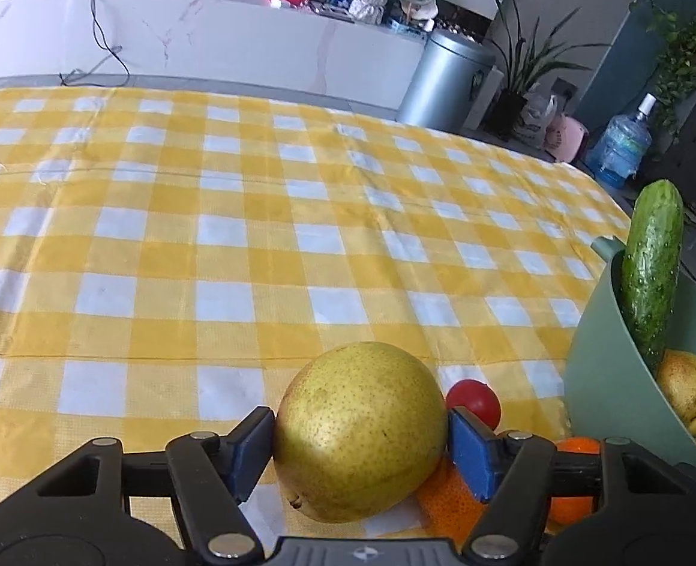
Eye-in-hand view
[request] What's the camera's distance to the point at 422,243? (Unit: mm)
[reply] About 324mm from the camera.
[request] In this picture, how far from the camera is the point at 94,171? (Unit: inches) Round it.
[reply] Its depth is about 11in.
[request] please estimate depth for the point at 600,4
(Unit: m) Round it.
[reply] 1.71m.
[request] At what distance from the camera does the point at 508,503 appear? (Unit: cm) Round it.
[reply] 7cm from the camera.
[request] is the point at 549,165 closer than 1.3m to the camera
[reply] Yep.
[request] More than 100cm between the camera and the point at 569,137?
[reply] Yep.
